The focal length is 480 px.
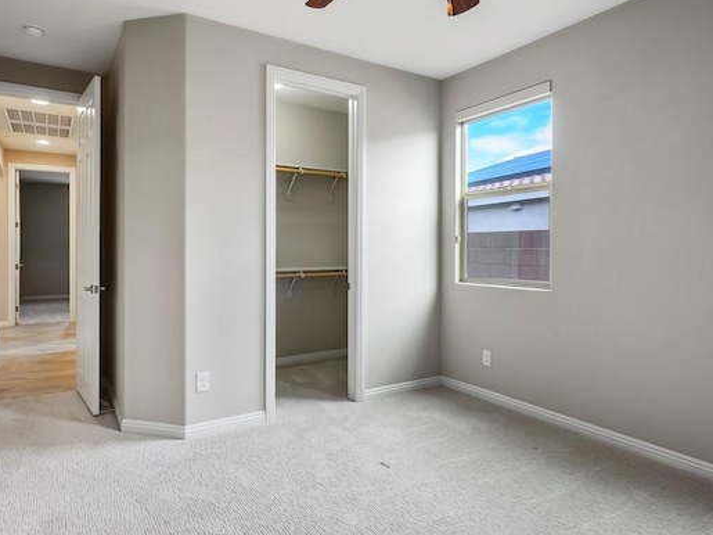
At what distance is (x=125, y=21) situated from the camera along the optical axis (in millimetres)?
2834

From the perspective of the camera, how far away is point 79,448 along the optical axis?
8.66 feet

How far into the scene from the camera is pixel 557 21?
9.89 ft

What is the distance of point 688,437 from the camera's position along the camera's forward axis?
260cm

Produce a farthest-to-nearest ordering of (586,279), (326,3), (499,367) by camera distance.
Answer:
(499,367)
(586,279)
(326,3)

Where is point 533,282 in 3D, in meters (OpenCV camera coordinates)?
(1.22, 0.10, 3.43)

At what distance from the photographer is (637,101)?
9.13ft

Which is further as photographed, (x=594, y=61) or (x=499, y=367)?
(x=499, y=367)

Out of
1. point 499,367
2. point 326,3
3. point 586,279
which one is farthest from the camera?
point 499,367

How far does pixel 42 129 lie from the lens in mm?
5255

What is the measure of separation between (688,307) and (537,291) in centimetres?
88

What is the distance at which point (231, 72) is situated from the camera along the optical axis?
2.98m

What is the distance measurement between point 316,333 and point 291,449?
7.10ft

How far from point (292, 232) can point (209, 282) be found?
1804 millimetres

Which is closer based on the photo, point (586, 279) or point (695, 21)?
point (695, 21)

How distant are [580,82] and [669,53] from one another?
0.49m

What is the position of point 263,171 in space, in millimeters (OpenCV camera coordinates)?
(-613, -632, 3117)

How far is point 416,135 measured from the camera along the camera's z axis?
12.8ft

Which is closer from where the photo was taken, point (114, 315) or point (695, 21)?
point (695, 21)

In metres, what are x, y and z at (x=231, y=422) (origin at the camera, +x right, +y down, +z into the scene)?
(-0.79, 0.98, 3.00)

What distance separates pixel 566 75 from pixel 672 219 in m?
1.13

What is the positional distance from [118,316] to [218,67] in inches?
68.1

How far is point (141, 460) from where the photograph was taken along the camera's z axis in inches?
99.0
